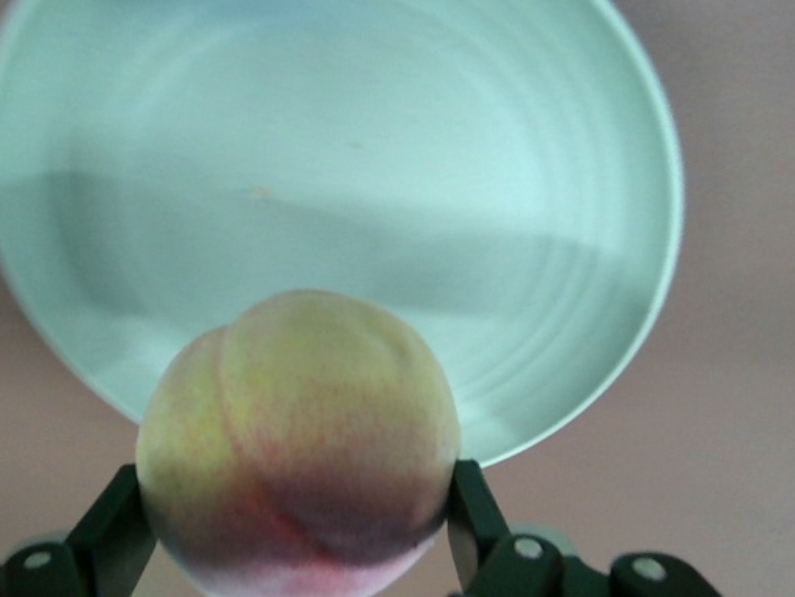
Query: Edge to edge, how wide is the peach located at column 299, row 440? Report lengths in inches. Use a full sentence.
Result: In reality, the peach located at column 299, row 440 is 2.9 inches wide.
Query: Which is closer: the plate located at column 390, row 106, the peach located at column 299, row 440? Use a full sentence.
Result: Of the plate located at column 390, row 106 and the peach located at column 299, row 440, the shallower in depth is the peach.
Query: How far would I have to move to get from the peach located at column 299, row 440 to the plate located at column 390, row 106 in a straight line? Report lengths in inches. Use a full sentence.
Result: The 3D distance between the peach located at column 299, row 440 and the plate located at column 390, row 106 comes to 4.4 inches.
